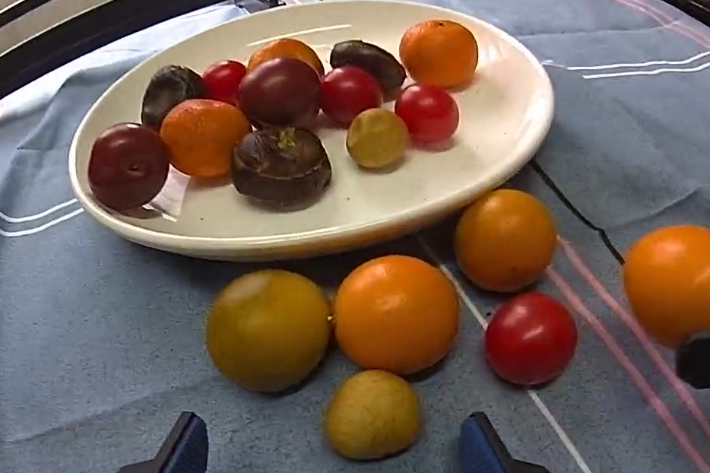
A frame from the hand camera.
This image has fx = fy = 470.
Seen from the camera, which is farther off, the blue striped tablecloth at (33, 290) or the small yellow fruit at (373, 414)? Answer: blue striped tablecloth
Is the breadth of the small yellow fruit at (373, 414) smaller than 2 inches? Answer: Yes.
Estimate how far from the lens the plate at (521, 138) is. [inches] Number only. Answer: 7.1
